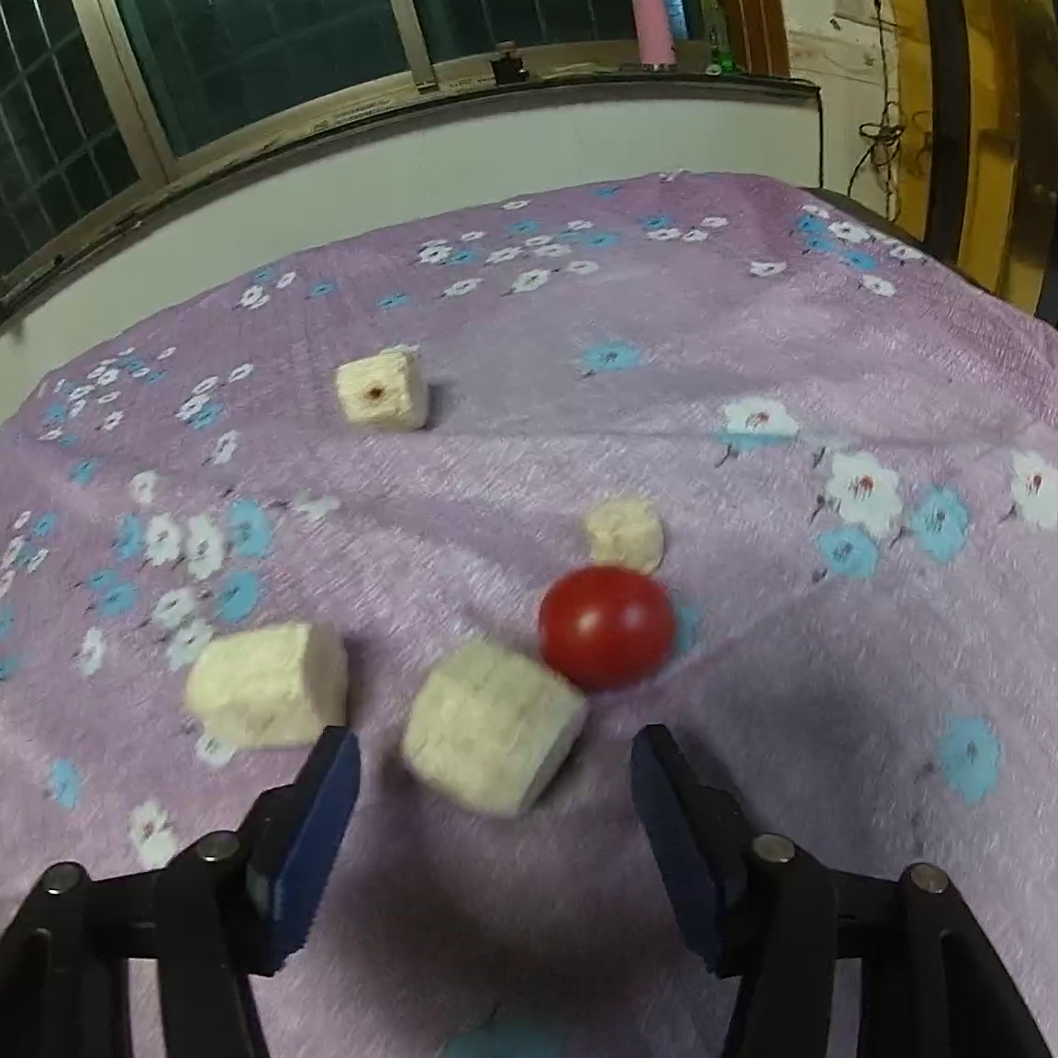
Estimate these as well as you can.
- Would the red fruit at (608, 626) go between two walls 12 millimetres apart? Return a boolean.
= False
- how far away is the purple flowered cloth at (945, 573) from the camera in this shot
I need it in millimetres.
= 118
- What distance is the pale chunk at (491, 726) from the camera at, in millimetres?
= 101
